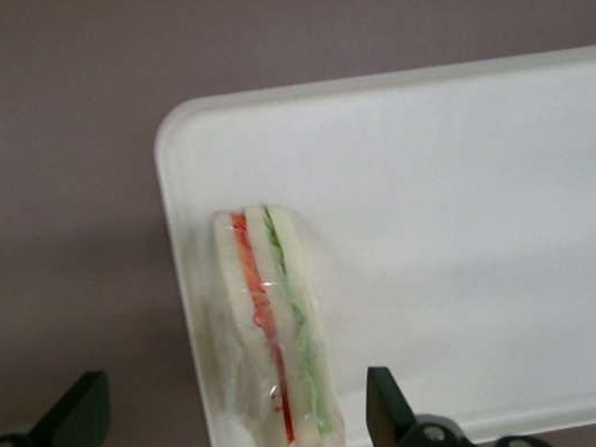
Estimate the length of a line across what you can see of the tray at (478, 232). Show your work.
True size ≈ 24.8 cm
Opposite edges: (404, 72), (449, 415)
Apparent size = √((449 - 404)² + (415 - 72)²) = 346 px
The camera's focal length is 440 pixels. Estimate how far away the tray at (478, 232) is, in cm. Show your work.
Distance = focal length × true size / apparent size = 440 × 24.8 / 346 = 31.5 cm
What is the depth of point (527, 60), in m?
0.291
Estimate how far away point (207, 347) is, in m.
0.307
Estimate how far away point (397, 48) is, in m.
0.287
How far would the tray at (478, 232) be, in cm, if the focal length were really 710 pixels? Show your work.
Distance = focal length × true size / apparent size = 710 × 24.8 / 346 = 50.9 cm
